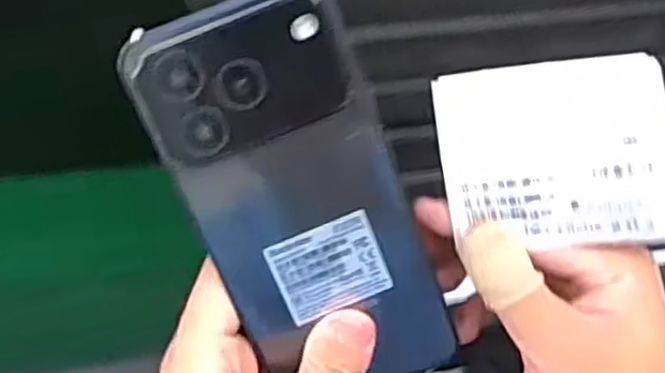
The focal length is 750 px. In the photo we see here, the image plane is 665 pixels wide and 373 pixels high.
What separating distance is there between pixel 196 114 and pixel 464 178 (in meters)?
0.103

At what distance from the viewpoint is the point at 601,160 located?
27.5 cm

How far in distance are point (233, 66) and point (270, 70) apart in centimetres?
1.3

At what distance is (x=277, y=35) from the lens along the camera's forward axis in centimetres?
25.3

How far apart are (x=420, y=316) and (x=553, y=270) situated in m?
0.056

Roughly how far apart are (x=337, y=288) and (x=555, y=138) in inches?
3.91

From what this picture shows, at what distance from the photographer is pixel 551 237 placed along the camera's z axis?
289mm

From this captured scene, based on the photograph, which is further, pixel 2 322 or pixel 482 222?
pixel 2 322

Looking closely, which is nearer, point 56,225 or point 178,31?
point 178,31

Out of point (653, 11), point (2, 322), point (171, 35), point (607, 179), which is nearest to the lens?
point (171, 35)

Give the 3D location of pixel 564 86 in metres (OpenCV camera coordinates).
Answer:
(0.087, -0.038, 0.278)

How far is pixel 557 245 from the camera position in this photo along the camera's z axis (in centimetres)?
29.0

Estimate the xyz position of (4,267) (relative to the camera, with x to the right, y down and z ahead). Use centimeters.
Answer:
(-31.8, 7.8, 74.3)

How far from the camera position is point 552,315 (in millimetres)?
282

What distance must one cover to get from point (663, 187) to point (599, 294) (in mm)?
48

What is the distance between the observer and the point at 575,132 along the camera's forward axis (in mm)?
275

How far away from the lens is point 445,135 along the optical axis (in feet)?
0.918

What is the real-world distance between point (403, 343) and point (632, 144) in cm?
11.5

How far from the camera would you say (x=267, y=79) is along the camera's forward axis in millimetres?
256

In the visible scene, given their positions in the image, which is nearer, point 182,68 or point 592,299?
point 182,68

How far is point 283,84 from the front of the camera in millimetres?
258

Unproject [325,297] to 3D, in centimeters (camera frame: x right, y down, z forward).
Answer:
(-0.3, 4.2, 28.7)

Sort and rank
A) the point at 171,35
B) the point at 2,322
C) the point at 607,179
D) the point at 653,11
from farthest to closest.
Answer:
the point at 2,322 > the point at 653,11 > the point at 607,179 > the point at 171,35
